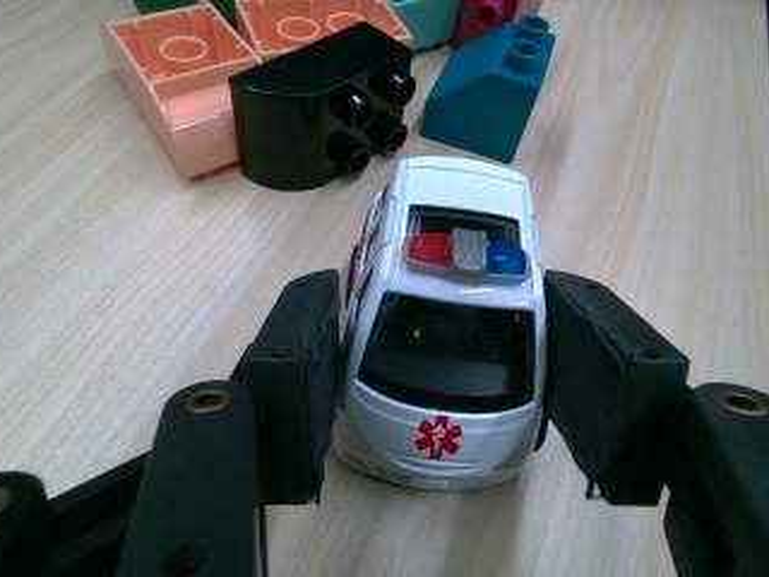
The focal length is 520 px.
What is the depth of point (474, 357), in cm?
8.7
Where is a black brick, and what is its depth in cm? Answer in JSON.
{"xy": [320, 102], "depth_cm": 13.0}
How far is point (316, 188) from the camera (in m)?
0.154
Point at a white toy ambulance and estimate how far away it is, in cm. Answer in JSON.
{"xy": [448, 349], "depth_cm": 8.7}
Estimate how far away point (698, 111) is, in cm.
20.2
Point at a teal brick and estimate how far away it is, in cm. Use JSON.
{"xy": [489, 85], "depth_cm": 15.2}
